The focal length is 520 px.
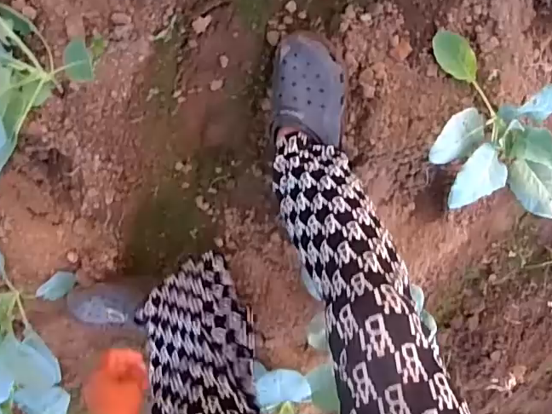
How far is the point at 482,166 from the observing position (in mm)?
689

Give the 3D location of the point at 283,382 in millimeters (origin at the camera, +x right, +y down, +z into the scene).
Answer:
(9, 360, 1027)

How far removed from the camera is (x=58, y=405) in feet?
3.35

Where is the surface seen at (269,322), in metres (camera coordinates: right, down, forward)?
(-0.016, 0.230, 1.027)

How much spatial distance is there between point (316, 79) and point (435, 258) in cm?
43.4

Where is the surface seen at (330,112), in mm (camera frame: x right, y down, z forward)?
(81, -142, 775)

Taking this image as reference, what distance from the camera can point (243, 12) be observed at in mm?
736

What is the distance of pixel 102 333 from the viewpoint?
1.11m

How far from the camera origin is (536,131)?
67.2 cm

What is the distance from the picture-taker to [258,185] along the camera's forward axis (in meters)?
0.94

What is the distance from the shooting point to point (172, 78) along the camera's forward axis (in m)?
0.76

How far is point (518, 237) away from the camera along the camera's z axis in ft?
3.48

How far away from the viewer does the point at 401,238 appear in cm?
95.3
